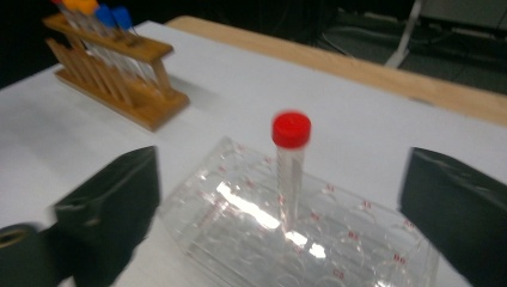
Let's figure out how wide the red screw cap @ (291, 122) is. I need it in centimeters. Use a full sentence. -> From the image, the width of the red screw cap @ (291, 122) is estimated at 1.9 centimeters.
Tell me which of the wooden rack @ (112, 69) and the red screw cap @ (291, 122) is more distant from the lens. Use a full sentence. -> Given the wooden rack @ (112, 69) and the red screw cap @ (291, 122), the farther one from the lens is the wooden rack.
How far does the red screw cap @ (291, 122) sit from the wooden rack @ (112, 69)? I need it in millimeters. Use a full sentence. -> The wooden rack @ (112, 69) and the red screw cap @ (291, 122) are 253 millimeters apart.
